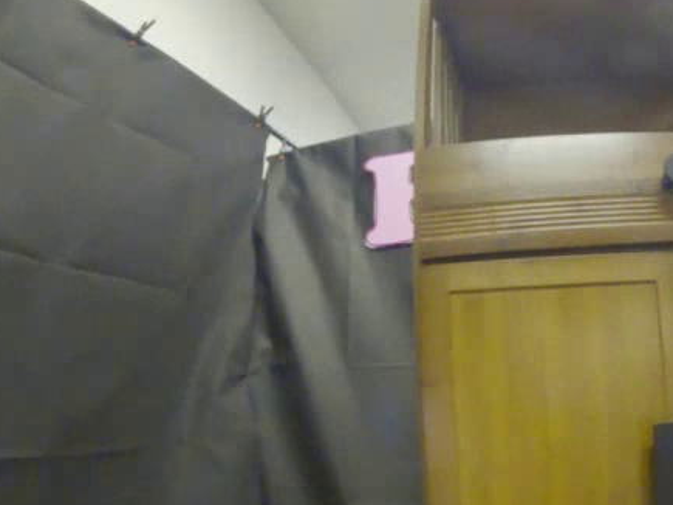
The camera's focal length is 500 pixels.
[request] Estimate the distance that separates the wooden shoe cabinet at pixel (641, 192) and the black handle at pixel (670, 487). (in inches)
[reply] 16.6 inches
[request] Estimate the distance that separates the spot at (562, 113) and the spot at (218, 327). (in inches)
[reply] 46.3 inches
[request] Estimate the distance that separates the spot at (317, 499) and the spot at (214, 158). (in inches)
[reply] 51.5 inches
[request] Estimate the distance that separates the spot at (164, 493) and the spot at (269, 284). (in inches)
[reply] 33.2 inches
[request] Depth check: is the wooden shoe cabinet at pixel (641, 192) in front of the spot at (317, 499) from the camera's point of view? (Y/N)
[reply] Y
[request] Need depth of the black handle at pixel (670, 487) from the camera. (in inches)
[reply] 16.1 inches
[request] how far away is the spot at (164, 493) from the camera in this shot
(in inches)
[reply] 43.3 inches
